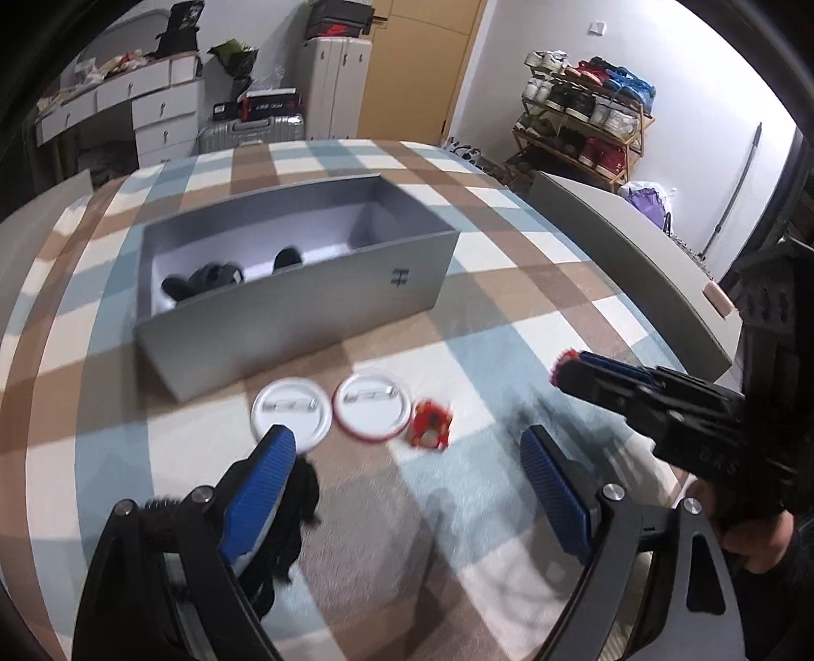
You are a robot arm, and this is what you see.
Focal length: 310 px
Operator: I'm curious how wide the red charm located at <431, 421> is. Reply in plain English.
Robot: roughly 0.018 m
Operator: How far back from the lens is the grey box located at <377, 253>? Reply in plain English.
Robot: It's about 0.152 m away.
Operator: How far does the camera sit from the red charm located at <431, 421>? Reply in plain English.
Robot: Depth: 0.146 m.
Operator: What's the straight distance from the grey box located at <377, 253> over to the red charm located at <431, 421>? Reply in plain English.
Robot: That's roughly 0.087 m.
